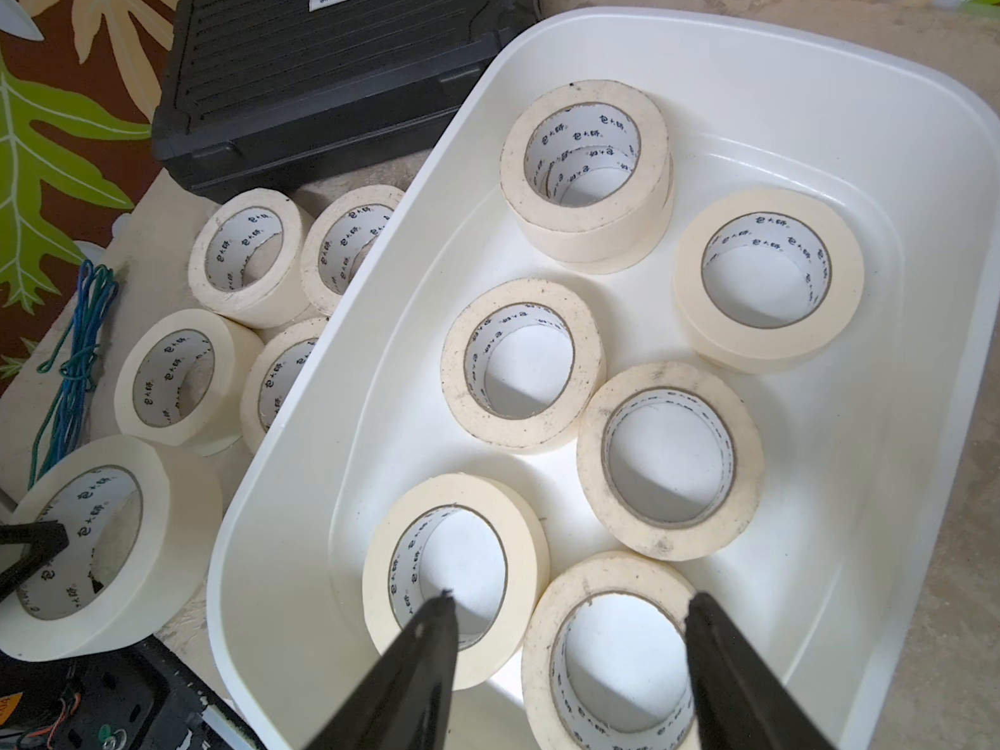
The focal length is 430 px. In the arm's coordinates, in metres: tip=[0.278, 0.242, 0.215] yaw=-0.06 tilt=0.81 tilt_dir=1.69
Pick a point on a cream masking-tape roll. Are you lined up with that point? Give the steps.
Cream masking-tape roll: at (780, 228)
Where the gripper would land if lowered straight down: (617, 566)
Gap right in the picture ≈ 0.120 m
Gap up in the picture ≈ 0.207 m
Picture right, in the arm's axes = (cos(yaw), sin(yaw)) = (cos(-0.06), sin(-0.06)) = (0.998, -0.060)
Picture up, in the arm's axes = (-sin(yaw), cos(yaw)) = (0.060, 0.998)
Move = gap right * picture right + gap up * picture up = 0.120 * (0.998, -0.060) + 0.207 * (0.060, 0.998) = (0.132, 0.199) m
New position = tip + move = (0.278, 0.242) + (0.132, 0.199) = (0.410, 0.441) m
Distance to move = sqrt(0.132^2 + 0.199^2) = 0.239 m
Lined up (within 0.02 m)? 0.239 >= 0.02, so no
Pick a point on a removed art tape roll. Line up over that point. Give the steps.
Removed art tape roll: at (101, 508)
Where the gripper would land if lowered straight down: (617, 566)
Gap right in the picture ≈ -0.338 m
Gap up in the picture ≈ 0.029 m
Picture right, in the arm's axes = (cos(yaw), sin(yaw)) = (cos(-0.06), sin(-0.06)) = (0.998, -0.060)
Picture up, in the arm's axes = (-sin(yaw), cos(yaw)) = (0.060, 0.998)
Move = gap right * picture right + gap up * picture up = -0.338 * (0.998, -0.060) + 0.029 * (0.060, 0.998) = (-0.336, 0.049) m
New position = tip + move = (0.278, 0.242) + (-0.336, 0.049) = (-0.058, 0.291) m
Distance to move = sqrt((-0.336)^2 + 0.049^2) = 0.340 m
Lined up already (within 0.02 m)? 0.340 >= 0.02, so no
